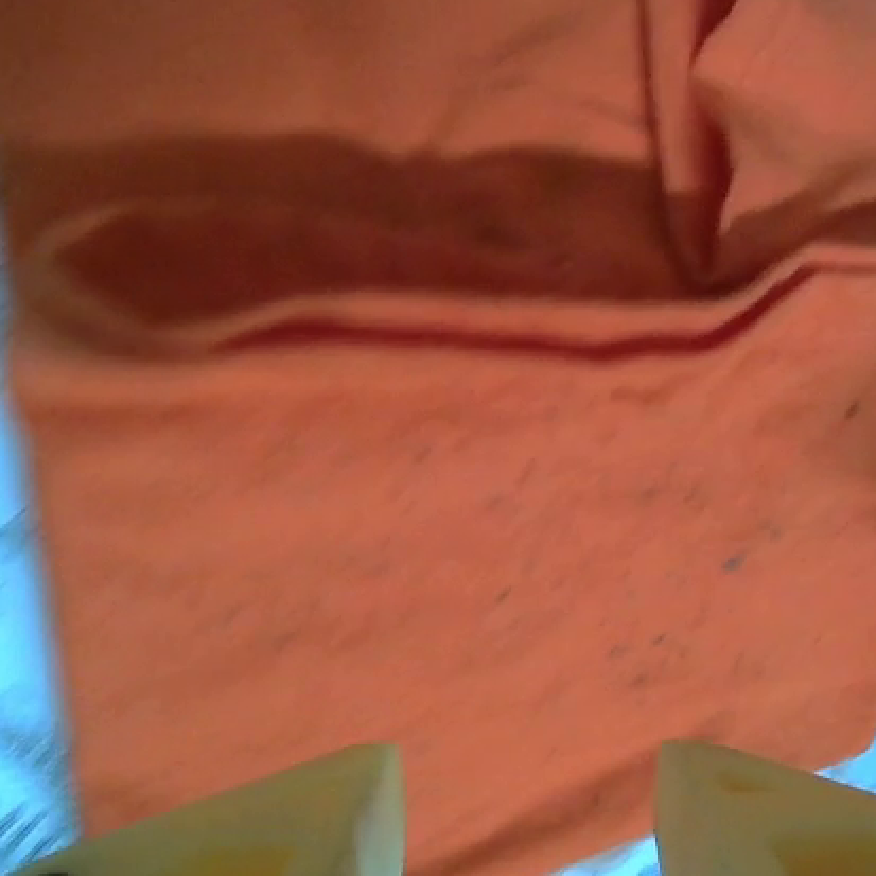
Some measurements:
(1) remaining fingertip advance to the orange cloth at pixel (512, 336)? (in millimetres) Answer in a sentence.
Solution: Only counting the approach direction, the orange cloth at pixel (512, 336) is forward of the fingertip plane by 100 millimetres.
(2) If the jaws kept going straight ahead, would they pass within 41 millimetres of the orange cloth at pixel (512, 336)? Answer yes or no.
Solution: Yes
